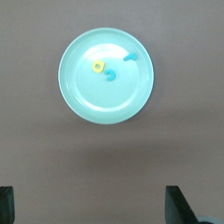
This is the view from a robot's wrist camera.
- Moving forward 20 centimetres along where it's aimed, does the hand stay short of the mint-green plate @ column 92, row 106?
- Yes.
